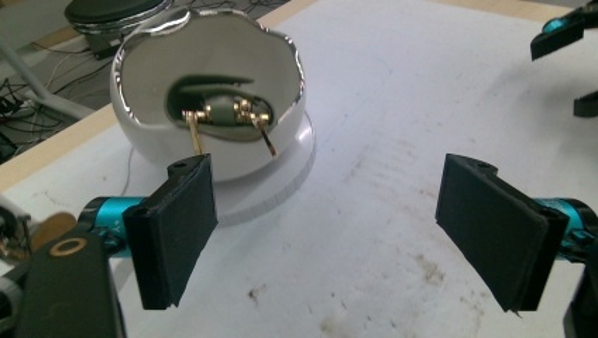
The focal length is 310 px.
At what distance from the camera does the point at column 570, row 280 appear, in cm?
18.8 centimetres
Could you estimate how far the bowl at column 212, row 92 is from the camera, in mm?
173 millimetres
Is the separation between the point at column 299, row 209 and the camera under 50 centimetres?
yes
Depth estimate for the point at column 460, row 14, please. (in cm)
44.2 centimetres
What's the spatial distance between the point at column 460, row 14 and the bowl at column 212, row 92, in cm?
43.2 centimetres
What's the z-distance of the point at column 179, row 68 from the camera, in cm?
26.0 centimetres
